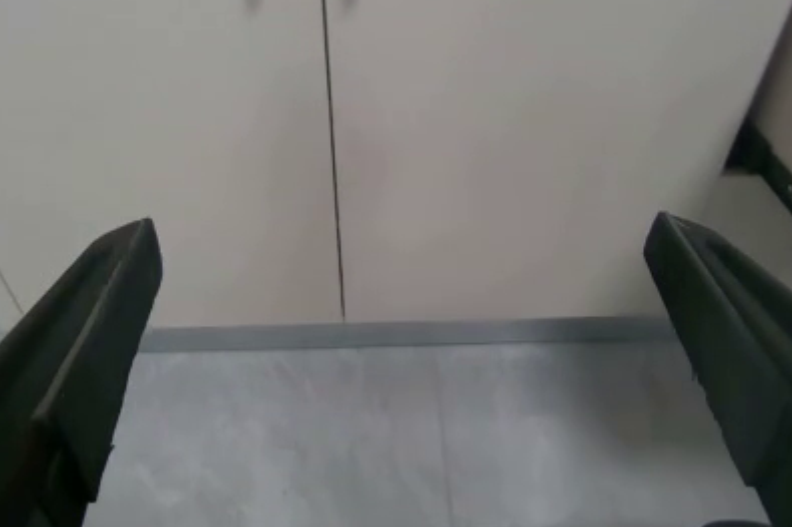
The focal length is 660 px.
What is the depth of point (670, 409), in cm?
84.0
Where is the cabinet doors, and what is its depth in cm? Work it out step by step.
Pixel: (524, 101)
Edges: (335, 110), (744, 110)
Apparent size = 744 - 335 = 409 px
Physical size ~ 39.7 cm
Distance = focal length * physical size / apparent size = 660 * 39.7 / 409 = 64.1 cm
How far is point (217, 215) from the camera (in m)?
0.694
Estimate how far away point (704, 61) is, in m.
0.595
